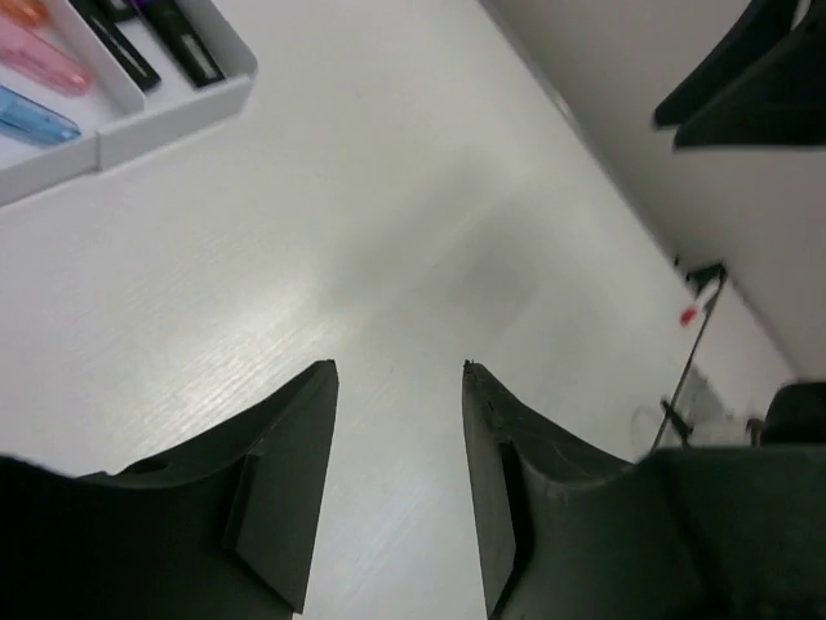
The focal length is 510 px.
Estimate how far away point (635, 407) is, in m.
0.556
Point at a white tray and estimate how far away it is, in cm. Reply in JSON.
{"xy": [124, 123], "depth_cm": 31.5}
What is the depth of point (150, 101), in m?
0.366
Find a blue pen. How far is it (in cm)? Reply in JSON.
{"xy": [27, 122], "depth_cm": 31.1}
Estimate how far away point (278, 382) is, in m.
0.358
